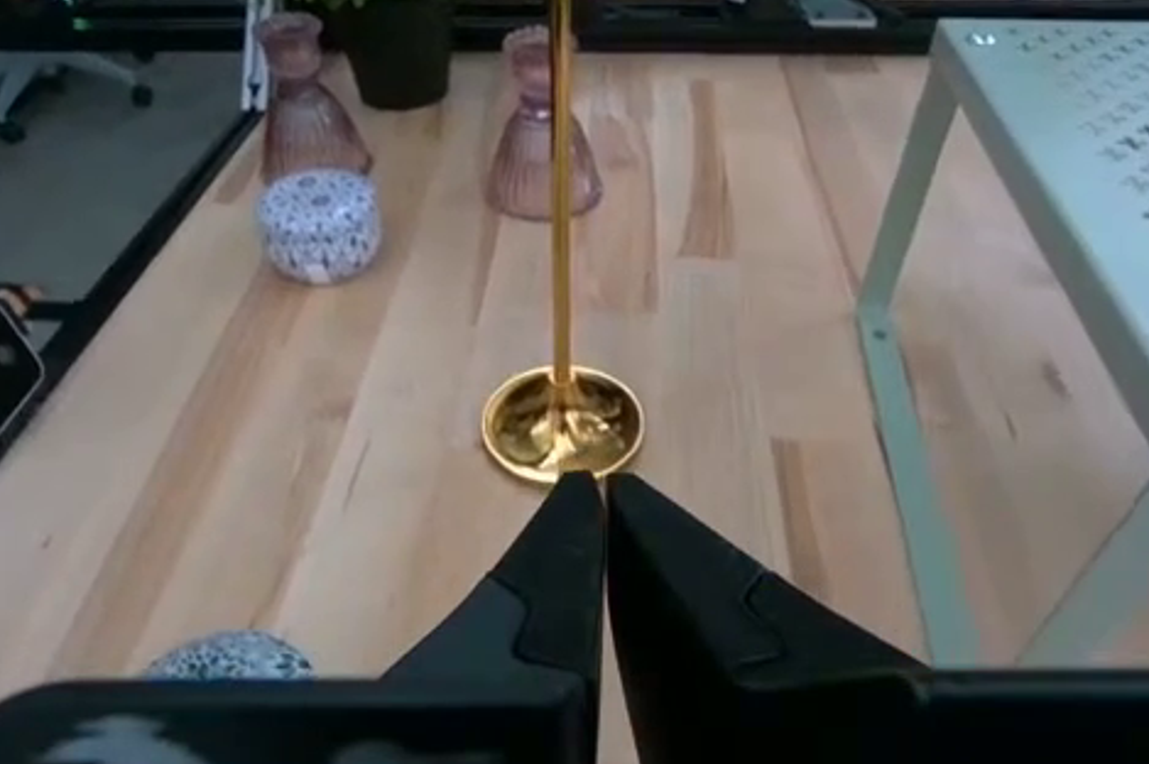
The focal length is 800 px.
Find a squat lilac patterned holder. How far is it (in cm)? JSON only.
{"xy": [317, 211], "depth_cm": 39.2}
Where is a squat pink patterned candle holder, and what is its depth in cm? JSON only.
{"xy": [520, 172], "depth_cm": 44.9}
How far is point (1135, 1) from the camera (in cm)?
61.7
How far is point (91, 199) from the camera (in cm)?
215.6
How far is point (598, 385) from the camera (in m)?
0.34
